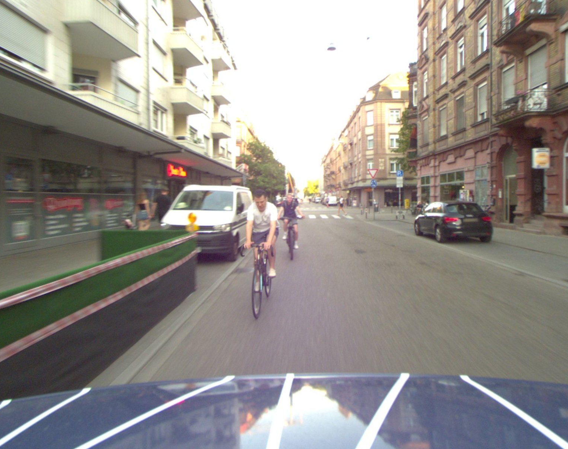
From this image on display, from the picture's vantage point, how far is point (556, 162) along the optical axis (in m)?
12.0

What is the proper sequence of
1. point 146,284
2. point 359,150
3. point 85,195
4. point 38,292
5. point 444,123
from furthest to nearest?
point 359,150 > point 444,123 > point 85,195 > point 38,292 > point 146,284

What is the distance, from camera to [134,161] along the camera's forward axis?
1414 centimetres

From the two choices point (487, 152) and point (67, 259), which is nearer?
point (67, 259)

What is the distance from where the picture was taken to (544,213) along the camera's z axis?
44.8ft

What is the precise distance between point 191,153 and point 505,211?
14.8m

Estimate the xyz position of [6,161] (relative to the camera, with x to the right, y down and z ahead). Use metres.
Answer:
(-6.55, -1.51, 8.10)

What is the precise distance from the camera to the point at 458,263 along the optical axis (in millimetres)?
8591

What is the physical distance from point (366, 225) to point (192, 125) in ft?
40.4

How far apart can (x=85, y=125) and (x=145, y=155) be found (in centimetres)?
608

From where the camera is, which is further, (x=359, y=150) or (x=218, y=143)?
(x=359, y=150)

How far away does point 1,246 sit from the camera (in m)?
8.06

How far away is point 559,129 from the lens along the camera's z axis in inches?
463

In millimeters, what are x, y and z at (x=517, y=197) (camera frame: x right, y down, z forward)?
(11125, -1297, 15823)

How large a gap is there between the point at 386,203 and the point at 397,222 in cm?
2263

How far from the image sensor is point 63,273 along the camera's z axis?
7498 mm

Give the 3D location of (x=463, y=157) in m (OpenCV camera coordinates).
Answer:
(10.48, -3.92, 19.28)

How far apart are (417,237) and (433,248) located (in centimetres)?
279

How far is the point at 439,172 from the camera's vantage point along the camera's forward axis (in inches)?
889

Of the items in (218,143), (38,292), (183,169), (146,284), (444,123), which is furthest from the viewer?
(218,143)

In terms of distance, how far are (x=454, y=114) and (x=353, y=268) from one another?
16798mm

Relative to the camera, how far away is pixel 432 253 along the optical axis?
10.1 metres

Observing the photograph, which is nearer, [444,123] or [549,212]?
[549,212]
